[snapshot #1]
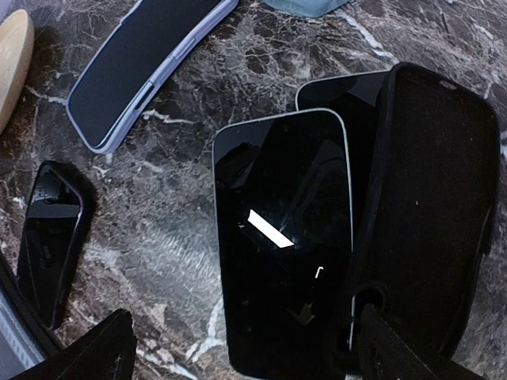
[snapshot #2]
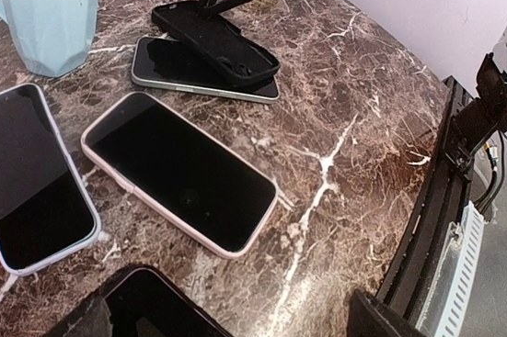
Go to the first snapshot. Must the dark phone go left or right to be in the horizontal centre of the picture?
right
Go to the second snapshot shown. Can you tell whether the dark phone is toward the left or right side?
left
